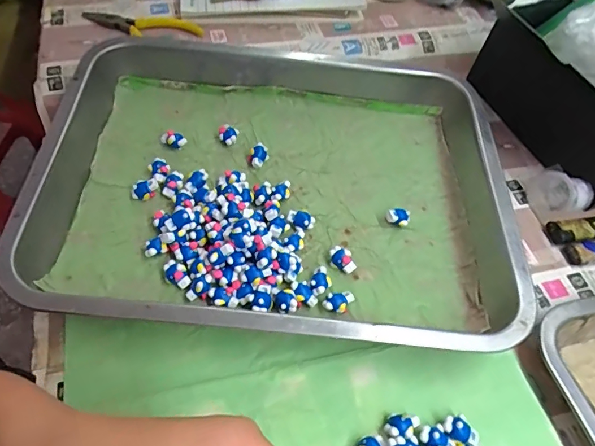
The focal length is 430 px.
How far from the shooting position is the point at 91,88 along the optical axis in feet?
1.247

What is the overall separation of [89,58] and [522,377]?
0.422 m

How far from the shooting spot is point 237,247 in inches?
12.19

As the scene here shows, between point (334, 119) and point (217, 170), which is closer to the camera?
point (217, 170)

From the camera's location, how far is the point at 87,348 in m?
0.281

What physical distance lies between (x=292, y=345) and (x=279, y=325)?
0.157 ft

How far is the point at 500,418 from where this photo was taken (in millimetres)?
295

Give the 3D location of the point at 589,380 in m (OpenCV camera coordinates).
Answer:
(0.198, 0.108, 0.313)

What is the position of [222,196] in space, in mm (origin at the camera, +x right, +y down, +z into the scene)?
(-60, -21, 339)

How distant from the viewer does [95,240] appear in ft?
1.056

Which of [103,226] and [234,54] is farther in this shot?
[234,54]

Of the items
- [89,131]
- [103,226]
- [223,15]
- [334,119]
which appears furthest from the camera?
[223,15]

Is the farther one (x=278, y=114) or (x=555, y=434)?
(x=278, y=114)

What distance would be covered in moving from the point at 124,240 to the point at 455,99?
312 millimetres

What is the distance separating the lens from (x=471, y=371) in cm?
30.9

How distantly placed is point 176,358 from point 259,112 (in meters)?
0.240

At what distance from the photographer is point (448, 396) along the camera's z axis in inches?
11.72

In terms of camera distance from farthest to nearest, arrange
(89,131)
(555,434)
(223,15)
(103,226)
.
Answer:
(223,15), (89,131), (103,226), (555,434)

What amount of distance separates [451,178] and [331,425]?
232 mm

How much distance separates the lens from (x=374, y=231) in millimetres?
361

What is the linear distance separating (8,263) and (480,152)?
35.7 centimetres

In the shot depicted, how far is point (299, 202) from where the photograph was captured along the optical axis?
36.9 centimetres

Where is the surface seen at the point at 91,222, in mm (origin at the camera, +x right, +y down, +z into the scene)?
(-162, 0, 328)
